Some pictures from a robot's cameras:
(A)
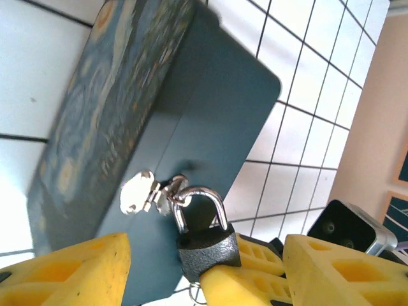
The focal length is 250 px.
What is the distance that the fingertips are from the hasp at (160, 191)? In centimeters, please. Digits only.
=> 4.3
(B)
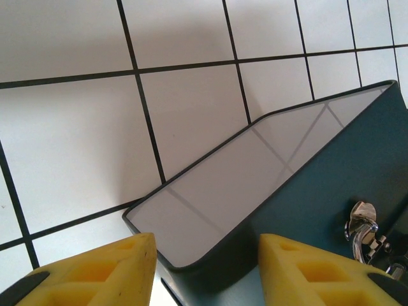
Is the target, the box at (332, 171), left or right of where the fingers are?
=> right
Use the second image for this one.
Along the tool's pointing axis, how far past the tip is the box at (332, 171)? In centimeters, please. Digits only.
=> 2.9
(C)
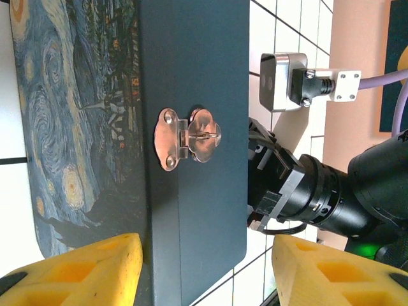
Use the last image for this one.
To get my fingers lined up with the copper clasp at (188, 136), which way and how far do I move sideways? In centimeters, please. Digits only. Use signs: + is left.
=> +0.7
